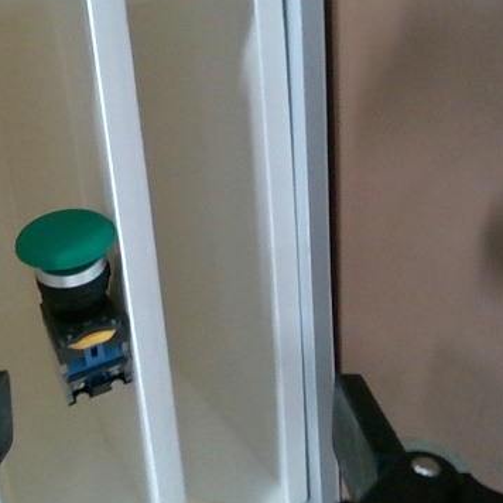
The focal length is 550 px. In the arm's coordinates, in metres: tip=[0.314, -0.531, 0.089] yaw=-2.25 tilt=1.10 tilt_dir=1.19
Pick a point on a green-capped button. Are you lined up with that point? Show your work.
Green-capped button: pixel (67, 240)
Spot straight below the gripper: (403, 315)
Gap right in the picture ~ -0.074 m
Gap up in the picture ~ 0.026 m
Picture right, in the arm's axes = (cos(yaw), sin(yaw)) = (cos(-2.25), sin(-2.25)) = (-0.628, -0.778)
Picture up, in the arm's axes = (-sin(yaw), cos(yaw)) = (0.778, -0.628)
Move = gap right * picture right + gap up * picture up = -0.074 * (-0.628, -0.778) + 0.026 * (0.778, -0.628) = (0.067, 0.041) m
New position = tip + move = (0.314, -0.531) + (0.067, 0.041) = (0.381, -0.490) m
Distance to move = sqrt(0.067**2 + 0.041**2) = 0.079 m
Lined up (within 0.02 m)? 0.079 >= 0.02, so no
